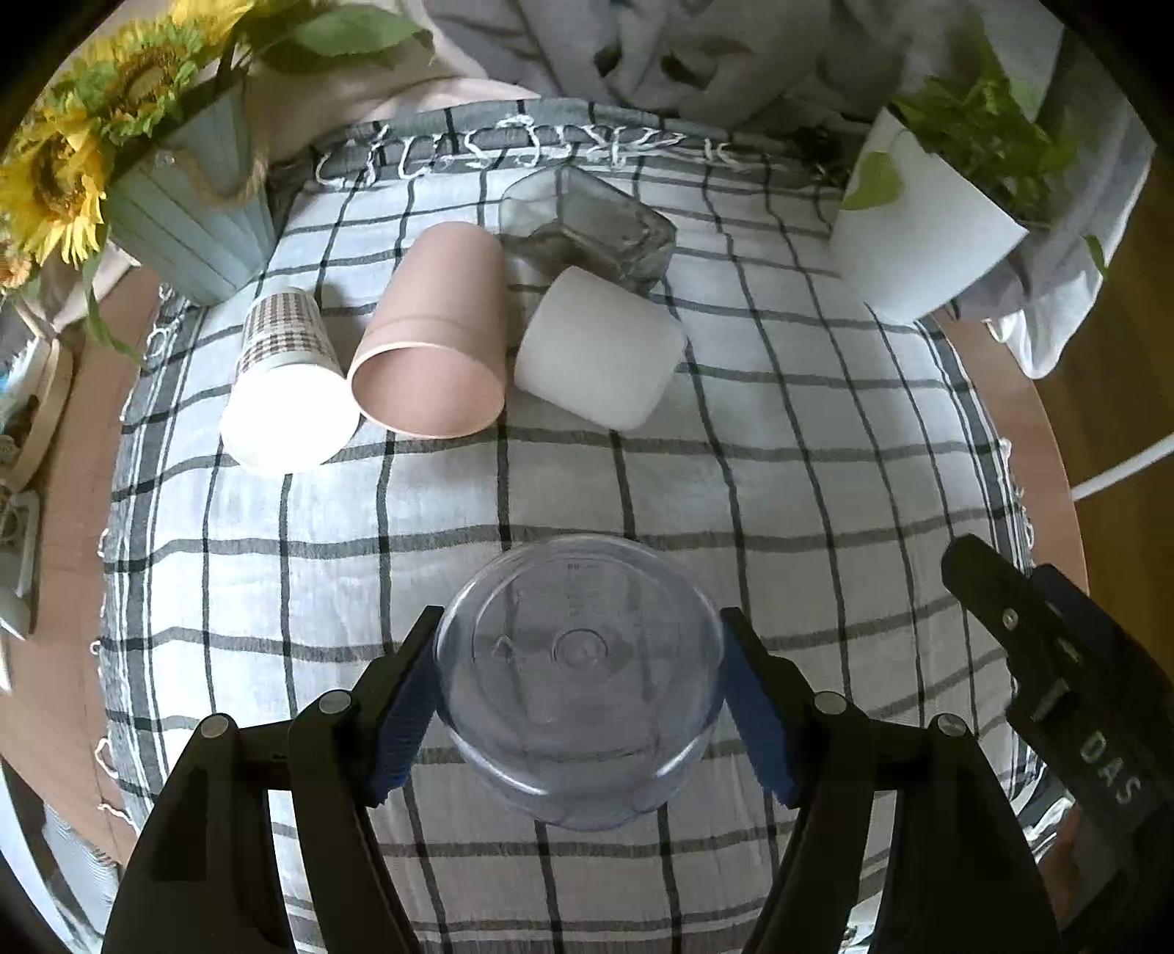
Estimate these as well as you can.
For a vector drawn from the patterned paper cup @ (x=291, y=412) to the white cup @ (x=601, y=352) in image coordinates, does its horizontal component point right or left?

Right

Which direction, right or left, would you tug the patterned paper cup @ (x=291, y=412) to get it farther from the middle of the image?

Left

